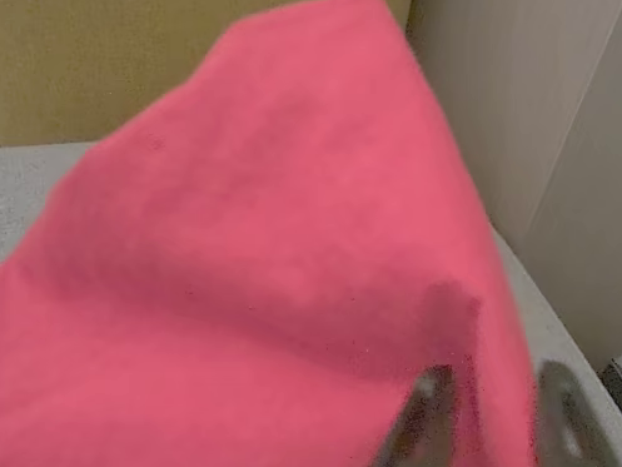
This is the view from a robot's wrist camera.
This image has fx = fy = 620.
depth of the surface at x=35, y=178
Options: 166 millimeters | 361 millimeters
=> 361 millimeters
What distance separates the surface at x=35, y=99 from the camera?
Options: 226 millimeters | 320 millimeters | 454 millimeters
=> 454 millimeters
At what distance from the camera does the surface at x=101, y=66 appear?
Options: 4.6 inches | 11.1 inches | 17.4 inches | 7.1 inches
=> 17.4 inches
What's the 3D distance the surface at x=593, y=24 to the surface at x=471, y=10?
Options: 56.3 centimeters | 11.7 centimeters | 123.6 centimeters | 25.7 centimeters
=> 11.7 centimeters
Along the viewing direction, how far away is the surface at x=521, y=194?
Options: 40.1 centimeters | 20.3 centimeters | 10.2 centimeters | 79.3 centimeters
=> 40.1 centimeters
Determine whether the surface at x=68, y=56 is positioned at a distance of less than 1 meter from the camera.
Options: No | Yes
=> Yes
